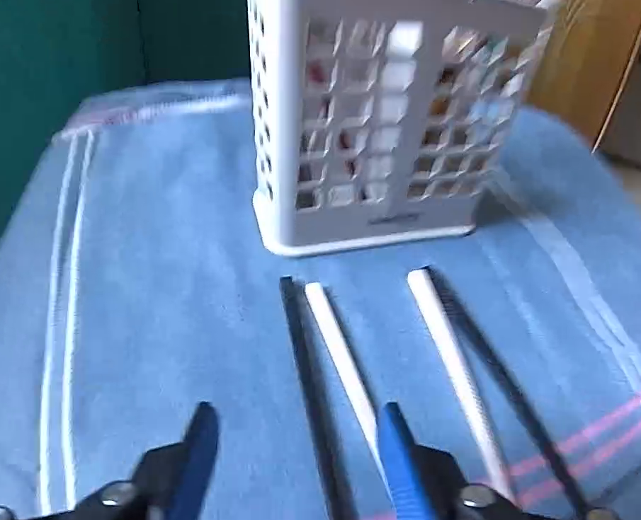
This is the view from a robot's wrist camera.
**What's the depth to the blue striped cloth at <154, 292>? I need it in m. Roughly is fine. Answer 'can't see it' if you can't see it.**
0.22 m.

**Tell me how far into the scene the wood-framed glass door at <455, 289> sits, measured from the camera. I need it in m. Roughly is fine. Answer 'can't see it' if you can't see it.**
can't see it

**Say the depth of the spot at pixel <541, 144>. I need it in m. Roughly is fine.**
0.37 m.

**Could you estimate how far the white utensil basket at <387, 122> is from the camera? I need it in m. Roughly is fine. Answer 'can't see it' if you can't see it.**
0.20 m.

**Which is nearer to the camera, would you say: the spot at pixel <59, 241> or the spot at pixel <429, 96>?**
The spot at pixel <429, 96>.

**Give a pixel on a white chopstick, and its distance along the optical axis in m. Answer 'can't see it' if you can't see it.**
<339, 349>, 0.20 m

